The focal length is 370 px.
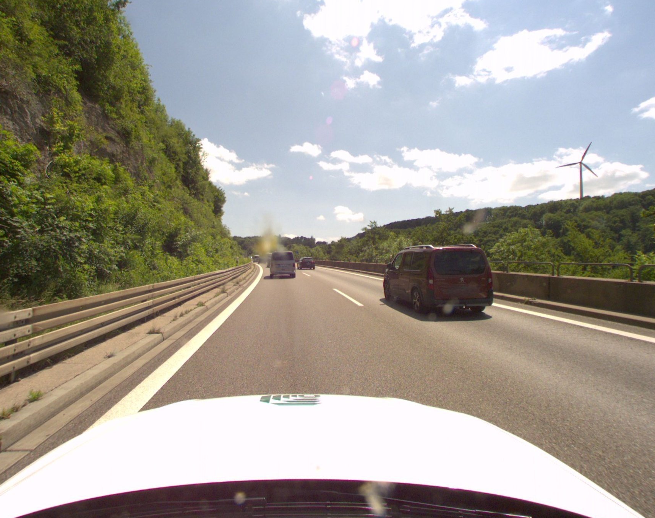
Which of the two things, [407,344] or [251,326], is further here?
[251,326]

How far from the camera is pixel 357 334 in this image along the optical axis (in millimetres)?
7342

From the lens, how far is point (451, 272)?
27.5 ft

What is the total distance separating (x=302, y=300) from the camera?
42.0ft

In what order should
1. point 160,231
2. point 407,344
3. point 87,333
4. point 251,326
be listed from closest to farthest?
point 87,333 < point 407,344 < point 251,326 < point 160,231

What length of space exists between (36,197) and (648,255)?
82.9 feet

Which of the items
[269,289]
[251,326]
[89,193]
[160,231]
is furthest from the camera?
[269,289]

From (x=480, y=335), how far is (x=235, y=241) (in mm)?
59102

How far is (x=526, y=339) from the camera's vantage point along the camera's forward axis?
7.11m

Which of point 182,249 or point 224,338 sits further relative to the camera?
point 182,249

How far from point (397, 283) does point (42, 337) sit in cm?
959

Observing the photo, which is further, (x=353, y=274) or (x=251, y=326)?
(x=353, y=274)

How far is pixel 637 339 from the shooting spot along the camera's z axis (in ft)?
23.4

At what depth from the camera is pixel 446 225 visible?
44.0 meters

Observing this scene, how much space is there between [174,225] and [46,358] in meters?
13.7

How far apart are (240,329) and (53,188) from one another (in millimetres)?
6622

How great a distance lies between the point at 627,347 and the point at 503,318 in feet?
9.24

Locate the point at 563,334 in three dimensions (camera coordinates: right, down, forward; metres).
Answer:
(4.44, 1.42, 7.71)

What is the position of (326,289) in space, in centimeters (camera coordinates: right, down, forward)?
(-14, 137, 1697)

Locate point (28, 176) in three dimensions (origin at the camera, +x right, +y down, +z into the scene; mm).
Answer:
(-7347, -1984, 8229)

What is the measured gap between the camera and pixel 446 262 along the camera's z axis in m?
9.19

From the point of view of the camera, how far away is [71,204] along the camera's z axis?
9.51 meters

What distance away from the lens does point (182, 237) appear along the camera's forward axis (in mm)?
17199
